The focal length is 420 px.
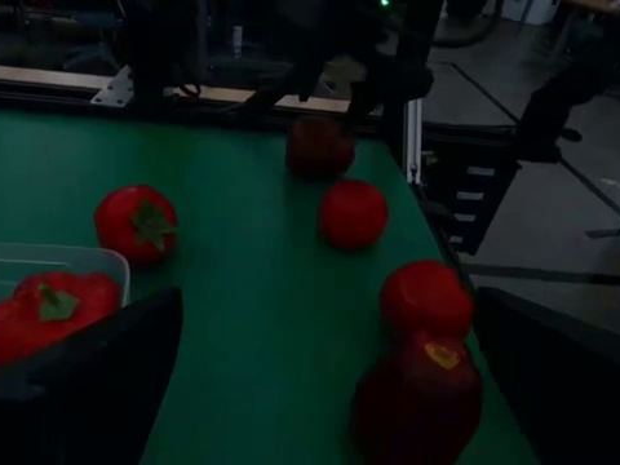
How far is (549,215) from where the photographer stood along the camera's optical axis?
2144 mm

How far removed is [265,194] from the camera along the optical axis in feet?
1.586

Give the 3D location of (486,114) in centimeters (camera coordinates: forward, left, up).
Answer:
(340.5, -141.5, 95.0)

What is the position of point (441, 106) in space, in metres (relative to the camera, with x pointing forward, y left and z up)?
(3.418, -1.057, 1.018)

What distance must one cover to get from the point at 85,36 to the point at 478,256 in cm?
325.1

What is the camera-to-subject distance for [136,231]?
328mm

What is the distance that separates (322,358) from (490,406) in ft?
0.403

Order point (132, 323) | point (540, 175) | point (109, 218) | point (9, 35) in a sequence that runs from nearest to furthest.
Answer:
point (132, 323)
point (109, 218)
point (540, 175)
point (9, 35)

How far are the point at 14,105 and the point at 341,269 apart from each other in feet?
1.728

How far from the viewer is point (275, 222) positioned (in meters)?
0.442

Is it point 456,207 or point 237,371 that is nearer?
point 237,371

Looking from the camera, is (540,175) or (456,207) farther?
(540,175)

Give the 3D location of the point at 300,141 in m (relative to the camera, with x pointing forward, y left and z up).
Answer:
(0.440, 0.011, 0.095)

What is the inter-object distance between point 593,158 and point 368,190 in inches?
121.07

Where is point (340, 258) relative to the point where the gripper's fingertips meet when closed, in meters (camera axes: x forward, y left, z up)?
(0.298, -0.023, -0.006)

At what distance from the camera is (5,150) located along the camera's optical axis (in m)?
0.486

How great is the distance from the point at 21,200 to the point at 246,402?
0.324m

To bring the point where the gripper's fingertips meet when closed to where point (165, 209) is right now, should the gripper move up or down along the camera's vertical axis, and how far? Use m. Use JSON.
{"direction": "up", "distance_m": 0.039}

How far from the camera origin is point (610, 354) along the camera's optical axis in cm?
7.1

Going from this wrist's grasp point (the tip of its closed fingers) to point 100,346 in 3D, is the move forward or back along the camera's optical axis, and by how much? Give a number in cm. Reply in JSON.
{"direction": "back", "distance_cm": 4.0}

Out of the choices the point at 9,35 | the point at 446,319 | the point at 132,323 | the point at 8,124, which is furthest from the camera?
the point at 9,35

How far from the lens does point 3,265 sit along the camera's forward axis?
256 millimetres

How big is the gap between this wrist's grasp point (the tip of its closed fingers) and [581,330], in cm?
5.4

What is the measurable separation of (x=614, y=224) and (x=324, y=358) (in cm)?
240.2

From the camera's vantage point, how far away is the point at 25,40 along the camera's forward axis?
3.107m

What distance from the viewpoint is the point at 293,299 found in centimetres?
35.7
